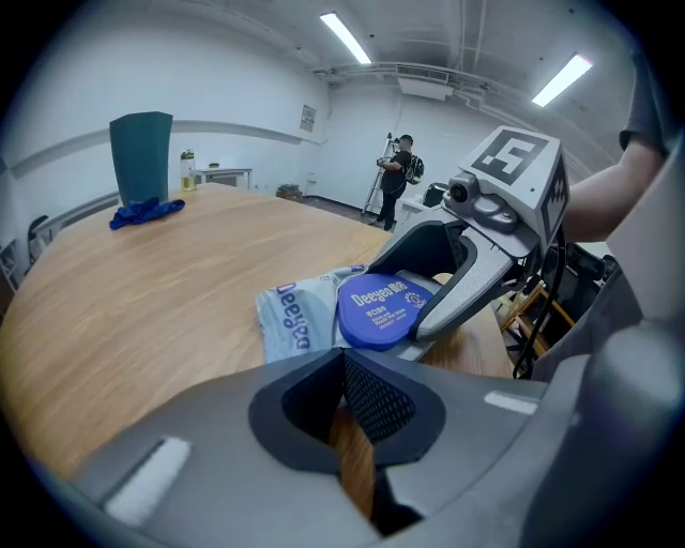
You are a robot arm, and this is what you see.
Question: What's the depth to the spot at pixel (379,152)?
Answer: 3.074 meters

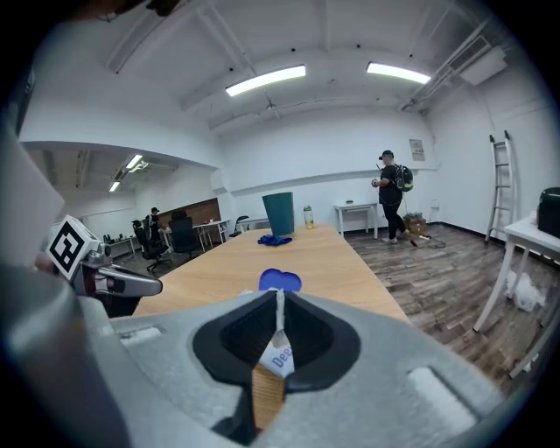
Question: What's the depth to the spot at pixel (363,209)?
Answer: 2.571 meters

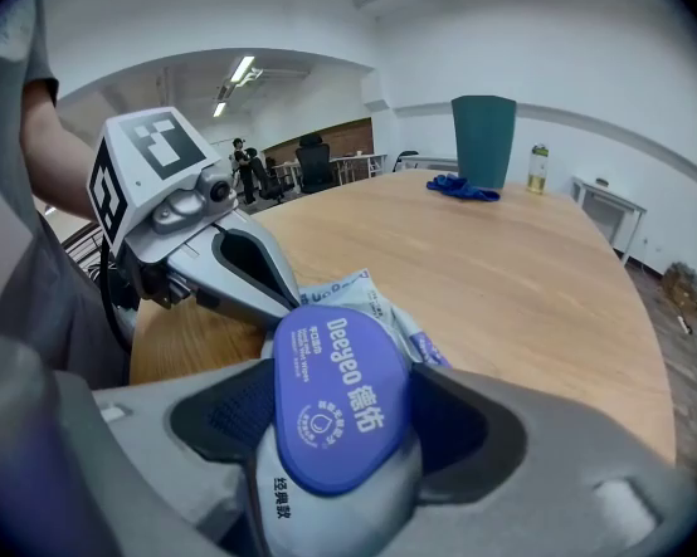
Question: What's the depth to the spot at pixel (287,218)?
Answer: 0.414 meters

